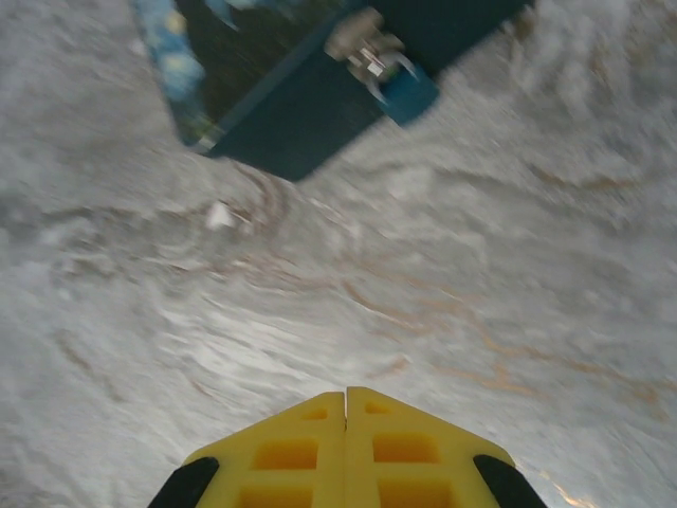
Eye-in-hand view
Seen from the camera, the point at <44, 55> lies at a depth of 16.9 inches.
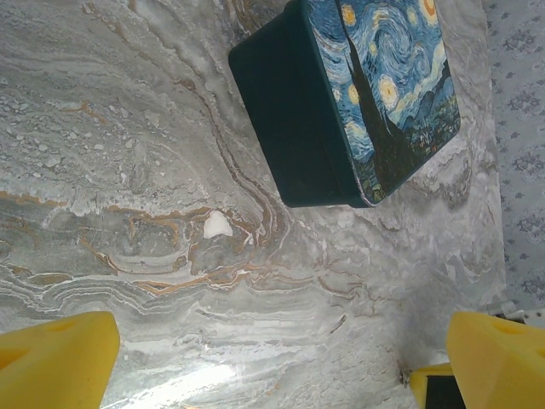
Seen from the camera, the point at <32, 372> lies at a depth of 2.5 inches.
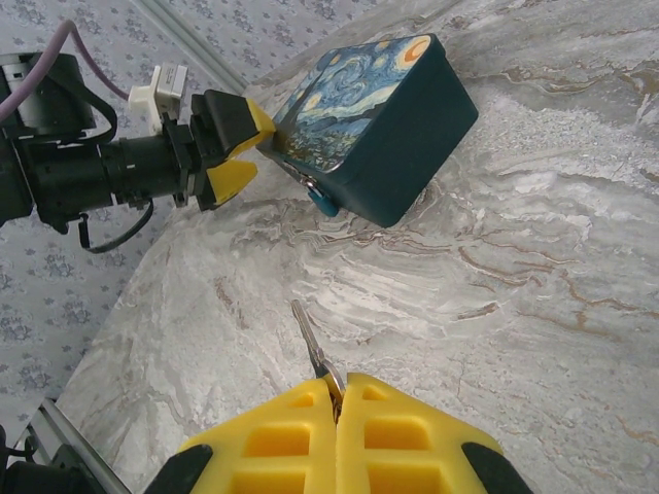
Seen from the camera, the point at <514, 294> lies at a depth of 8.7 inches.
